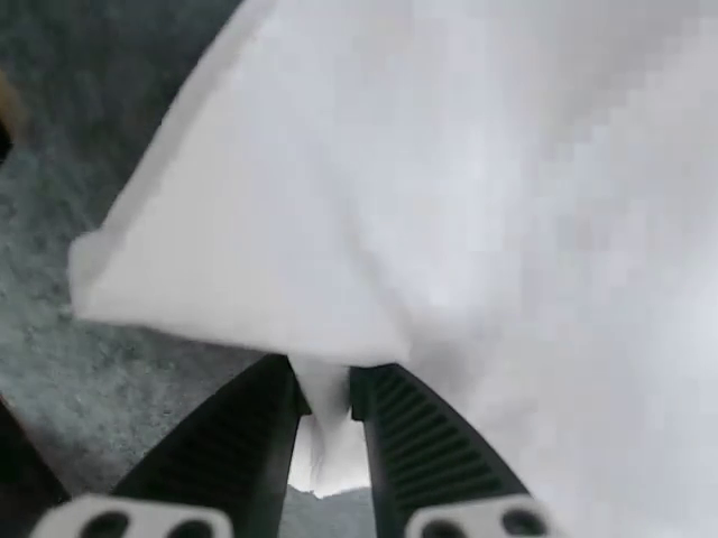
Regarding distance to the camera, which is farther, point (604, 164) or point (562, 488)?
point (562, 488)

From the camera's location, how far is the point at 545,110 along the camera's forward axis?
0.374 ft

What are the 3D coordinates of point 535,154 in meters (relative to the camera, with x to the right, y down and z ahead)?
(0.043, -0.026, 0.120)

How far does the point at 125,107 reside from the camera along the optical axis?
4.68 inches

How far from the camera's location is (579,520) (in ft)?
0.592

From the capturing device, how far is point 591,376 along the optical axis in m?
0.150

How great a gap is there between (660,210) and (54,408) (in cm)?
19.5

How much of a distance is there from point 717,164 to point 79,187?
158 millimetres

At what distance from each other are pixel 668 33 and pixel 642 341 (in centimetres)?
8.1

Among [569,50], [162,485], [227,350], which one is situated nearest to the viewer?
[162,485]

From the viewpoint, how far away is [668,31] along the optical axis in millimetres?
110

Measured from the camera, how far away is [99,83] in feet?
0.382

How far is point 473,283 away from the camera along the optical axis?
0.138 meters

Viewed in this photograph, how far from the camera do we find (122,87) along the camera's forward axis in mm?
117

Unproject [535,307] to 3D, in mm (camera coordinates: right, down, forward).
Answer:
(50, 12, 141)

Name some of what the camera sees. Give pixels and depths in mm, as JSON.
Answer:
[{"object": "white shirt", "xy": [449, 191], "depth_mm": 125}]

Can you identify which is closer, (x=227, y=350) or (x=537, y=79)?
(x=537, y=79)

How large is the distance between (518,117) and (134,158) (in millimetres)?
91
